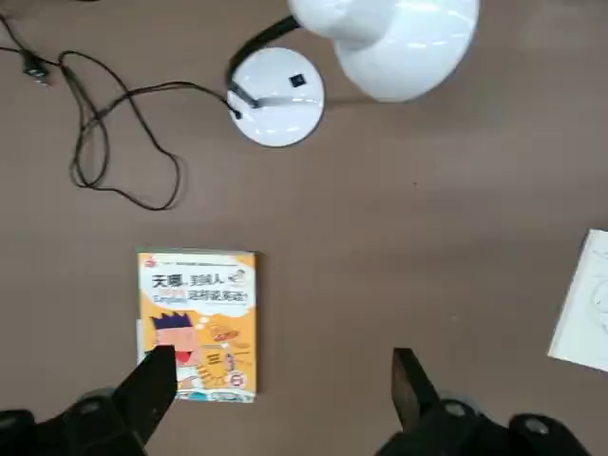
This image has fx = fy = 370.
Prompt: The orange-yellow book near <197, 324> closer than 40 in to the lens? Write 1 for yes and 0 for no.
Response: 1

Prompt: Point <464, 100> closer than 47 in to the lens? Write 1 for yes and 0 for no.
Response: 1

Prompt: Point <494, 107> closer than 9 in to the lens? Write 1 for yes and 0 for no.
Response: 0

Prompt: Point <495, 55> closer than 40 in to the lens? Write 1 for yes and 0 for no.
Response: 1

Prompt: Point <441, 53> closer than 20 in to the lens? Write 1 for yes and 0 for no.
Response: 1

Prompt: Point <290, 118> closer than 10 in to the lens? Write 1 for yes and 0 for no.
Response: 0

